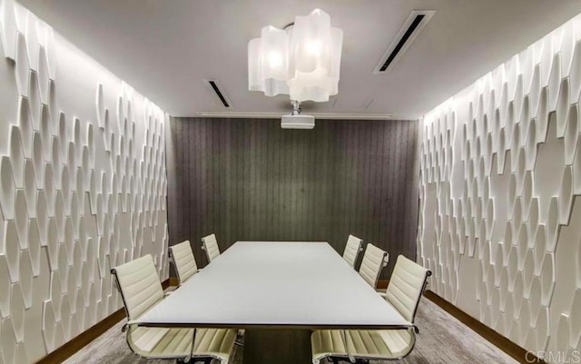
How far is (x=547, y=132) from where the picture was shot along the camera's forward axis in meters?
2.15

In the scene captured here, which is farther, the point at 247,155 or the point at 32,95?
the point at 247,155

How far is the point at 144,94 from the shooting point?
11.0ft

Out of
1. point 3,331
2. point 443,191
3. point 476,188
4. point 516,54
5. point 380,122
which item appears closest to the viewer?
point 3,331

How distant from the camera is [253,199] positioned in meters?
4.34

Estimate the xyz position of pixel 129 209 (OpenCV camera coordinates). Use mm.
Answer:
(-1964, 332, 3285)

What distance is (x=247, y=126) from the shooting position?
14.1 feet

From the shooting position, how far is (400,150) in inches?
171

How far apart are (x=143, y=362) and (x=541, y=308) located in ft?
10.7

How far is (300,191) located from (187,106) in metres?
2.09

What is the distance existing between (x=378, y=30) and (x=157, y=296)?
249cm

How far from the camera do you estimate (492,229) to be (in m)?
2.71

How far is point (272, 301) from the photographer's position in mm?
1489

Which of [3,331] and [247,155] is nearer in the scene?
[3,331]

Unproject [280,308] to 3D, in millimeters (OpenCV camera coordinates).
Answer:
(-50, 660, 1410)

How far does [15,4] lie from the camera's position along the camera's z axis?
1862 millimetres

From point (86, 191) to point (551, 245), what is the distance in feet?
13.1

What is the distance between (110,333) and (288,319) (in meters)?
2.53

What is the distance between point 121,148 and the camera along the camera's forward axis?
10.3ft

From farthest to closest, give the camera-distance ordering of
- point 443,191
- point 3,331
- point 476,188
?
1. point 443,191
2. point 476,188
3. point 3,331

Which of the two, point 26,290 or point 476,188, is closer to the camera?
point 26,290

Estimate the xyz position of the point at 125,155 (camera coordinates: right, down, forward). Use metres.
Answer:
(-1.97, -0.32, 3.23)

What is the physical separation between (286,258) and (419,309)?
2.16m
